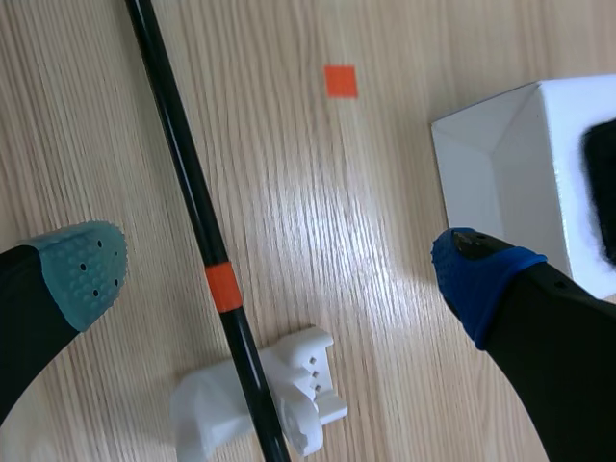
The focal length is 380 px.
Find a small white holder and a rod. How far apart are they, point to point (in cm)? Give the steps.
Small white holder: pixel (210, 416), depth: about 17.0 cm
Rod: pixel (218, 271), depth: about 16.7 cm
Offset across the image: about 6.6 cm
Depth offset = 17.0 - 16.7 = 0.3 cm
Total distance = sqrt(offset across the image^2 + depth offset^2) = sqrt(6.6^2 + 0.3^2) = 6.6 cm
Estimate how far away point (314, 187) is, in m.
0.214
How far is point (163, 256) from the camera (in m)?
0.185
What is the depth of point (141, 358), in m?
0.182
